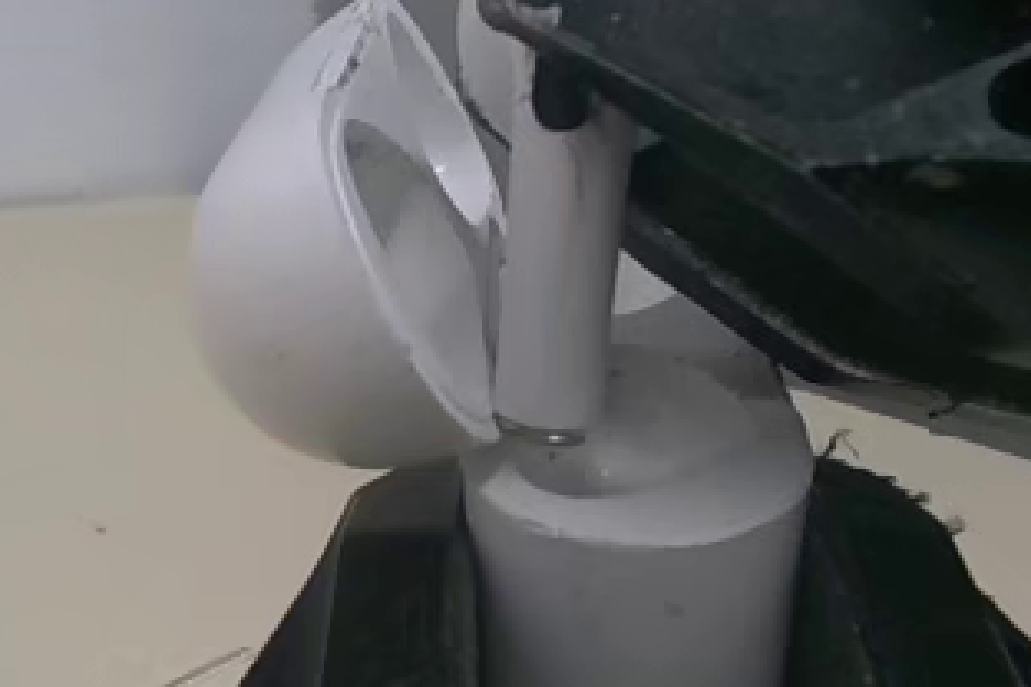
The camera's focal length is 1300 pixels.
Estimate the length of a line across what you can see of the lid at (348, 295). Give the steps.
Physical size ≈ 3.0 cm
Opposite edges: (348, 4), (348, 464)
Apparent size = 464 - 4 = 460 px
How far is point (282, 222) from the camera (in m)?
0.072
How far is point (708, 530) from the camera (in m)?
0.071
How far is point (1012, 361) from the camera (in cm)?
6.6
